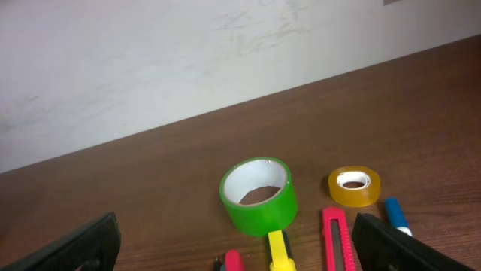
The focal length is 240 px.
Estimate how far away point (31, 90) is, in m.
0.600
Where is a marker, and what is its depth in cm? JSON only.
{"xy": [398, 221], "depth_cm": 23.9}
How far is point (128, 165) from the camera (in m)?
0.533
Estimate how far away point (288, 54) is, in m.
0.568
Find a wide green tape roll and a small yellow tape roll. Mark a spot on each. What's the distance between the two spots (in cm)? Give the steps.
Wide green tape roll: at (261, 217), depth ≈ 26.9 cm
Small yellow tape roll: at (359, 196), depth ≈ 27.6 cm
Difference in the image plane ≈ 11.5 cm
Depth difference = 27.6 - 26.9 = 0.7 cm
Total distance = √(difference in the image plane² + depth difference²) = √(11.5² + 0.7²) = 11.5 cm
